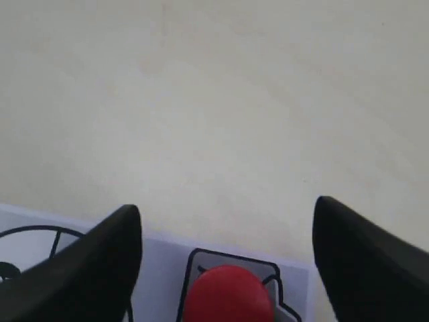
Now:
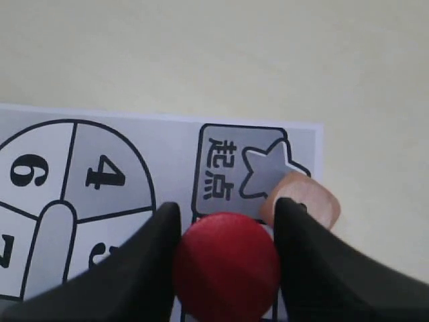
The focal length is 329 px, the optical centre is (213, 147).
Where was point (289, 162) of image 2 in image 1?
[280, 304]
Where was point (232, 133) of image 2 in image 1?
[224, 261]
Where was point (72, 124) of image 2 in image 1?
[55, 232]
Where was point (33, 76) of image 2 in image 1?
[26, 173]
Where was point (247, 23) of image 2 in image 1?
[248, 147]
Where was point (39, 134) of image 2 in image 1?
[20, 238]
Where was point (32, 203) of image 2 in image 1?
out of view
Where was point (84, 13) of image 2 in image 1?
[89, 114]
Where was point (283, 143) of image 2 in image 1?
[275, 281]
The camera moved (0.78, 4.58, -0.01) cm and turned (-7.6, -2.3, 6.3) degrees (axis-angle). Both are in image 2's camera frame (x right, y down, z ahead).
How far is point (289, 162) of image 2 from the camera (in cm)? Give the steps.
In image 1: (280, 304)
Lens distortion: small
Without the rotation = (280, 304) rotated by (7.6, 2.3, -6.3) degrees = (304, 246)
Disparity in y = 246 - 162 = 84 px
Pixels from centre = 246 - 147 = 99 px
Depth = (focal length × move down - pixels from centre × move ahead) / disparity = (329 × 4.58 - 99 × (-0.01)) / 84 = (1506.82 - (-0.99)) / 84 = 1507.81 / 84 = 18.0 cm
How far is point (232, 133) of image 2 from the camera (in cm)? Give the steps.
In image 1: (224, 261)
Lens distortion: small
Without the rotation = (224, 261) rotated by (7.6, 2.3, -6.3) degrees = (246, 212)
Disparity in y = 212 - 133 = 79 px
Pixels from centre = 212 - 147 = 65 px
Depth = (focal length × move down - pixels from centre × move ahead) / disparity = (329 × 4.58 - 65 × (-0.01)) / 79 = (1506.82 - (-0.65)) / 79 = 1507.47 / 79 = 19.1 cm
